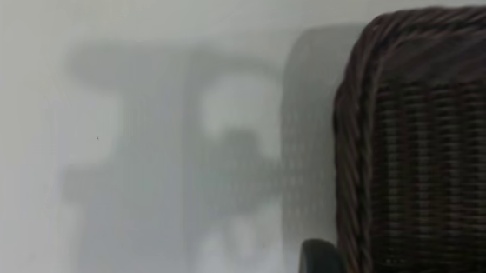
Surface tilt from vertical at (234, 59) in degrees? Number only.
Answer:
90
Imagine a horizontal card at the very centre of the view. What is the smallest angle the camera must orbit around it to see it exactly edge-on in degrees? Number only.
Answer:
80
